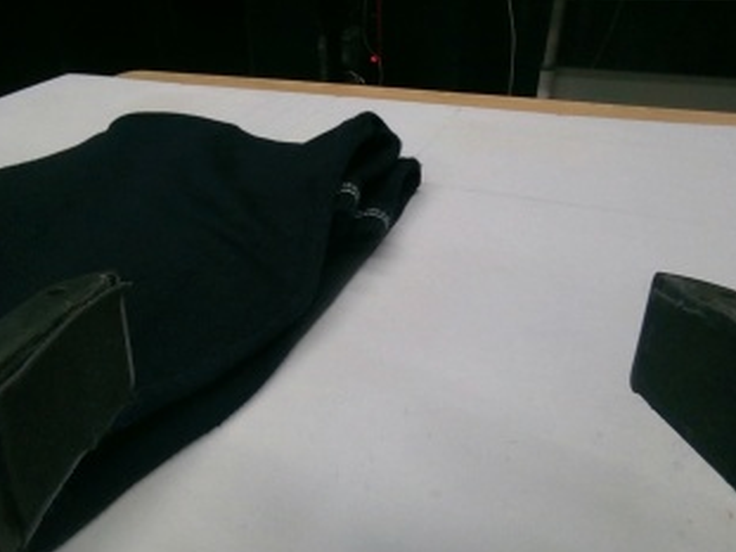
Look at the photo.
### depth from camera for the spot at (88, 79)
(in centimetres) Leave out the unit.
58.1

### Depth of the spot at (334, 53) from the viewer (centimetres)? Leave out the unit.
187.5

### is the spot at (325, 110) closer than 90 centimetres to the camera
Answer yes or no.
yes

